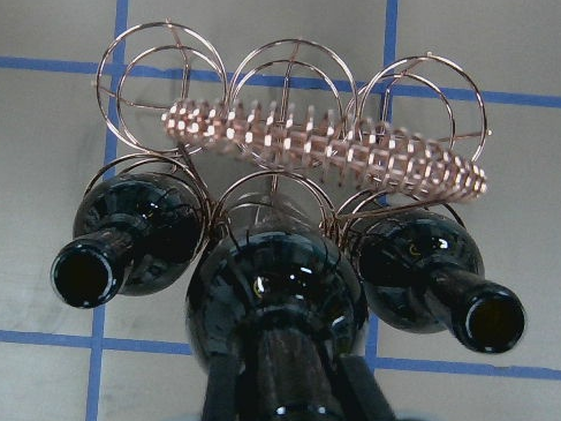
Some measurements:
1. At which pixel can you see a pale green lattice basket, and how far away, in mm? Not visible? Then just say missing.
missing
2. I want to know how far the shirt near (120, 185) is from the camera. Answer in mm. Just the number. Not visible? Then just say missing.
missing
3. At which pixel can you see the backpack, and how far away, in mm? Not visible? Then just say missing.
missing
